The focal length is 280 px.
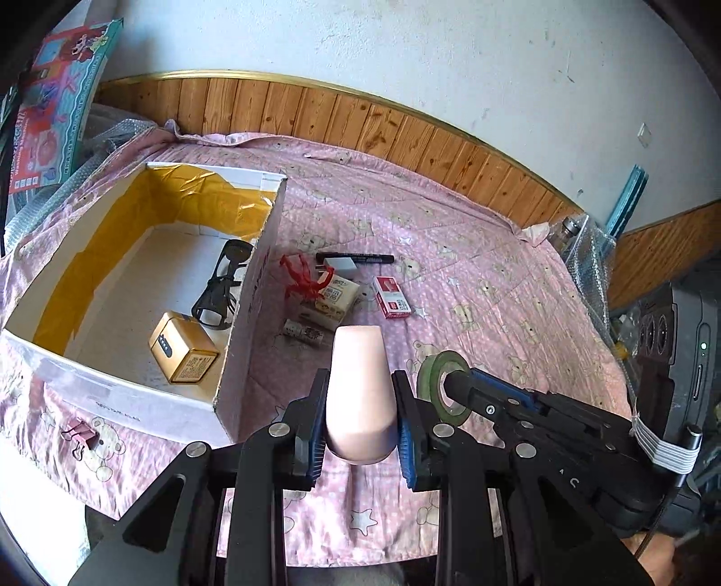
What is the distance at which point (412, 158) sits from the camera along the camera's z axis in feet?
2.293

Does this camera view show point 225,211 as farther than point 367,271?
No

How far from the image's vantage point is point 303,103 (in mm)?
570

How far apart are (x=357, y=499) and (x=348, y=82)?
816mm

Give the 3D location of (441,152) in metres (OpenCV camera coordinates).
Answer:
(0.232, -0.437, 0.678)

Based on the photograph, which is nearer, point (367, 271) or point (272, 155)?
point (367, 271)

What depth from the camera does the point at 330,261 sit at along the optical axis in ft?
1.295

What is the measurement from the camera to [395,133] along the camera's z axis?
2.107ft

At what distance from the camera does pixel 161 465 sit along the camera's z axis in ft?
0.551

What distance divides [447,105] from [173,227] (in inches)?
27.96

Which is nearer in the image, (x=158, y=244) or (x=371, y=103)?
(x=158, y=244)

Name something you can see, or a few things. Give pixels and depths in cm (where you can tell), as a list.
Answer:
- small yellow box [182,354]: 19.8 cm
- white cardboard box [253,288]
- wooden headboard [360,121]: 61.7 cm
- red trinket [297,277]: 34.5 cm
- pink binder clip [81,435]

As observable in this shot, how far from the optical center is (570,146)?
1.980 ft

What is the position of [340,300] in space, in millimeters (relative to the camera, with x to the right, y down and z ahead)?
(-24, -6, 341)

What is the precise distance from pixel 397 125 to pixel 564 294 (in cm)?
68.7

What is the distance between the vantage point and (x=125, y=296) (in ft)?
0.853

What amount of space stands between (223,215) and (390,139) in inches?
20.66

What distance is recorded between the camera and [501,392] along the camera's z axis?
134mm
